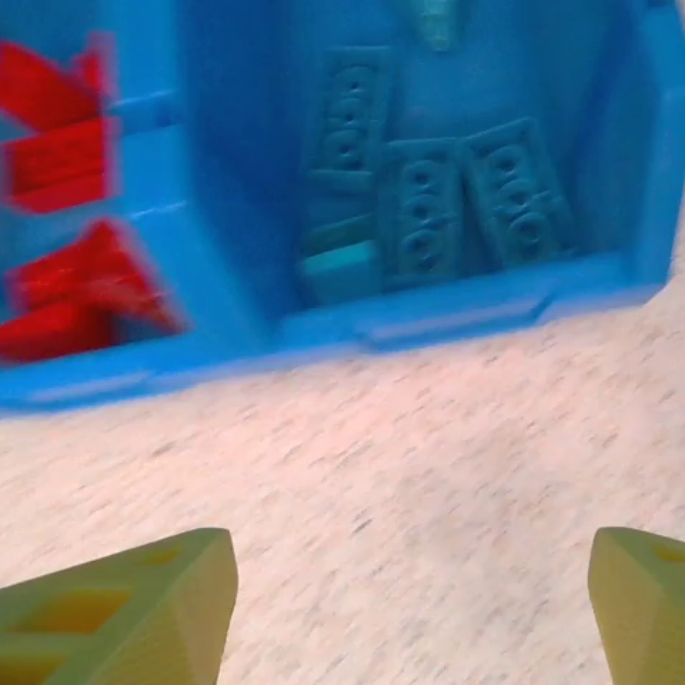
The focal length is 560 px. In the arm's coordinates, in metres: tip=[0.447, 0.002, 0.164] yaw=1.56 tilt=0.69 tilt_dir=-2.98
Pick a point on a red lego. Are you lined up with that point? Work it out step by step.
Red lego: pixel (63, 328)
Where the gripper would land if lowered straight down: (459, 504)
Offset right in the image ≈ -0.169 m
Offset up in the image ≈ 0.076 m
Image right, in the arm's axes = (cos(yaw), sin(yaw)) = (cos(1.56), sin(1.56)) = (0.011, 1.000)
Image up, in the arm's axes = (-sin(yaw), cos(yaw)) = (-1.000, 0.011)
Move = offset right * image right + offset up * image up = -0.169 * (0.011, 1.000) + 0.076 * (-1.000, 0.011) = (-0.078, -0.168) m
New position = tip + move = (0.447, 0.002) + (-0.078, -0.168) = (0.369, -0.166) m
Distance to move = sqrt((-0.078)^2 + (-0.168)^2) = 0.185 m
Lined up (within 0.02 m)? 0.185 >= 0.02, so no
